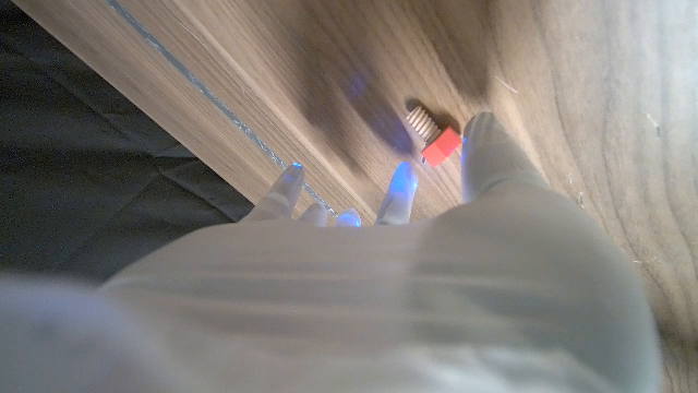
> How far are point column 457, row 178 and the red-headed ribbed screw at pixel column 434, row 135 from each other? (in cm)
5.1 cm or so.
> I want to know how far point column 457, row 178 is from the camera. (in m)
The depth is 0.190 m.
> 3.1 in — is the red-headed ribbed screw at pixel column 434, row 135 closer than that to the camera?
No
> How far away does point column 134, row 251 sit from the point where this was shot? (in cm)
Somewhere near 42.5 cm.
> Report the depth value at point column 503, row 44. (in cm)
That's 11.4 cm.
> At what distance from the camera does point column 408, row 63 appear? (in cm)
About 14.1 cm.
